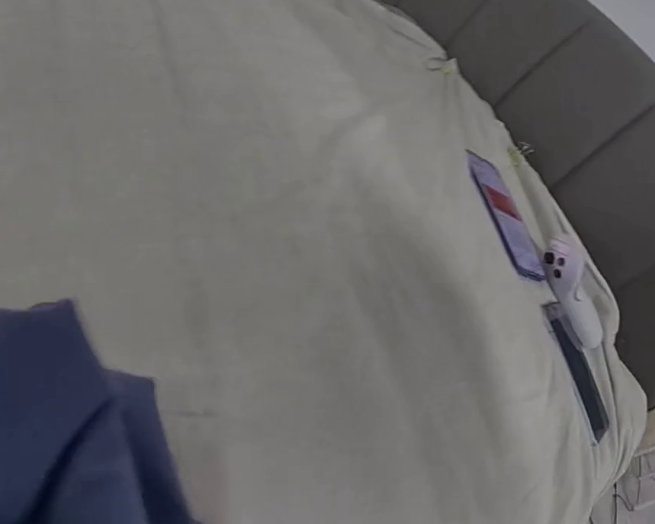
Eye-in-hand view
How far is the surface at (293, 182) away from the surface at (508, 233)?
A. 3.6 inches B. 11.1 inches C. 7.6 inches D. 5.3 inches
B.
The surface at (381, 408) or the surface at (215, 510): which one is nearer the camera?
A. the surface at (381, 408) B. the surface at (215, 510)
B.
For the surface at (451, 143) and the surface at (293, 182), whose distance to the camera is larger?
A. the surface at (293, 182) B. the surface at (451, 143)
B.
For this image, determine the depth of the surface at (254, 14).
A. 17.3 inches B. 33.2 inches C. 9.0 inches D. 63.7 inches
A.
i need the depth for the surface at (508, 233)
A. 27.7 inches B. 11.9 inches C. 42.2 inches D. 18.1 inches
D.
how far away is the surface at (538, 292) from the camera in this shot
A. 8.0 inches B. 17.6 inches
B.
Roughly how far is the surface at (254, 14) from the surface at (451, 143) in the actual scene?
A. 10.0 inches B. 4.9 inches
A.
